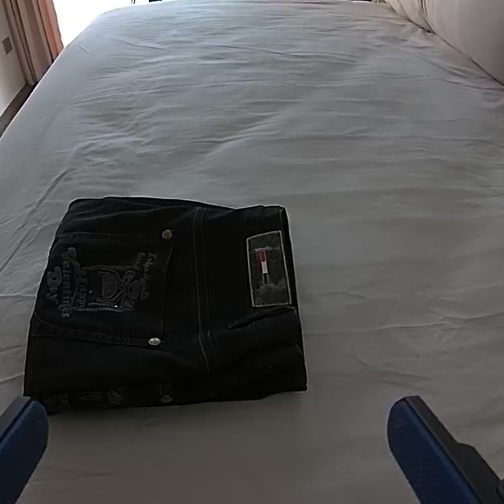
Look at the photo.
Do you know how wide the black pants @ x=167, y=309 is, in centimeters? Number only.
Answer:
25.8
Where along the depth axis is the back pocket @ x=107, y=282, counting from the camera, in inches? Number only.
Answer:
16.3
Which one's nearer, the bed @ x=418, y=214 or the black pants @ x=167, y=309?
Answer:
black pants
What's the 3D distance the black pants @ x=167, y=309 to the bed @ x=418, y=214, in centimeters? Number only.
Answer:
34.7
